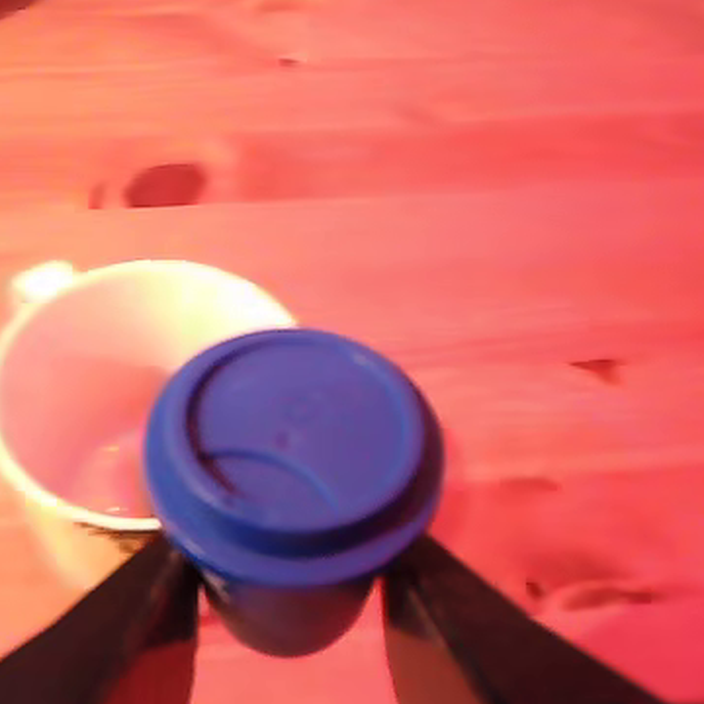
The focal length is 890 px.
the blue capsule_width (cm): 3.1
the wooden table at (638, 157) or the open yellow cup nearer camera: open yellow cup
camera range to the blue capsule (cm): 9.5
